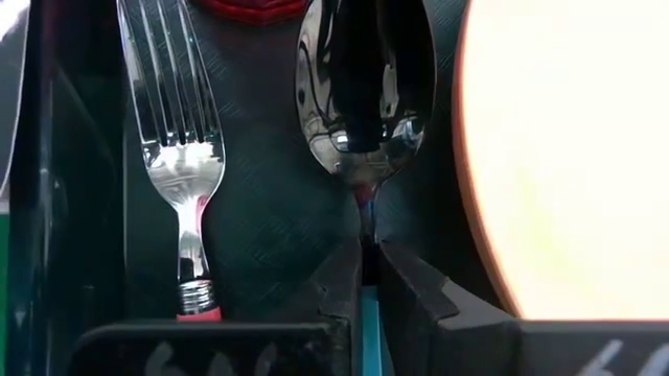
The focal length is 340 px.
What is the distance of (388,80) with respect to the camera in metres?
0.102

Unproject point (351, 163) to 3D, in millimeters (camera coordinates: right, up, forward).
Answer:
(4, 8, 103)

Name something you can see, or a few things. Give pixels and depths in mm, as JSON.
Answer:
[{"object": "fork", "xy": [184, 136], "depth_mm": 113}, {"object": "spoon", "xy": [360, 94], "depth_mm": 102}]

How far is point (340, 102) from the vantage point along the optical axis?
10.2cm

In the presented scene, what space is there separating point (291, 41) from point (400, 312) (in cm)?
10.6

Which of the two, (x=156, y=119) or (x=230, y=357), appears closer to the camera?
(x=230, y=357)

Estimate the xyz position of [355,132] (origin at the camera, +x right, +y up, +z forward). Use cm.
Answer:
(0.6, 1.8, 10.2)

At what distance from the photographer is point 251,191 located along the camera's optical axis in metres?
0.122

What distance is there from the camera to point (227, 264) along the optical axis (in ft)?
0.388

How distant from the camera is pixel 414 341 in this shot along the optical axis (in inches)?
2.60

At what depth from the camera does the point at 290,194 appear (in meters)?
0.122

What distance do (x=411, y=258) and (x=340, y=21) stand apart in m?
0.071

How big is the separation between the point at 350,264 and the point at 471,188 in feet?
0.161

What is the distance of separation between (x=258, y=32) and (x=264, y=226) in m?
0.074

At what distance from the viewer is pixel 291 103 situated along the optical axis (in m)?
0.127

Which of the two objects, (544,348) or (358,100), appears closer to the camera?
(544,348)

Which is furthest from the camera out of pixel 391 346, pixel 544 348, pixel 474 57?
pixel 474 57

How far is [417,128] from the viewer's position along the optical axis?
10.3cm
